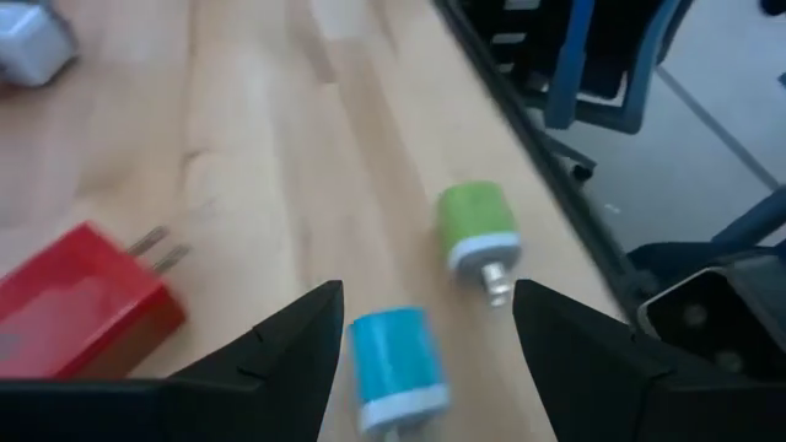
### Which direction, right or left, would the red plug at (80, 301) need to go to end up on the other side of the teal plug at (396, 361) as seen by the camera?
Right.

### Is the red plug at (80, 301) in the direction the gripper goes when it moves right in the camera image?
No.

